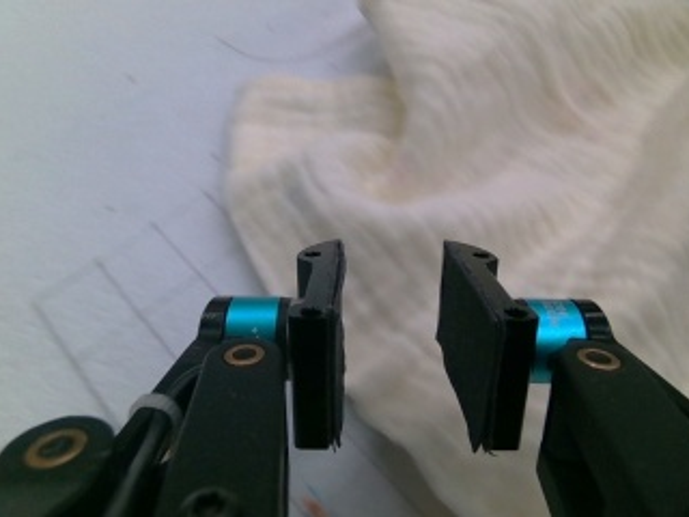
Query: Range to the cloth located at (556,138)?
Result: 0.178 metres.
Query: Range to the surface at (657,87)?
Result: 0.195 metres.
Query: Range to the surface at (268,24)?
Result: 0.212 metres.
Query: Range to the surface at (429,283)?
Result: 0.127 metres.
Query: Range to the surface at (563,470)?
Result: 0.070 metres.
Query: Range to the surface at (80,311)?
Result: 0.132 metres.
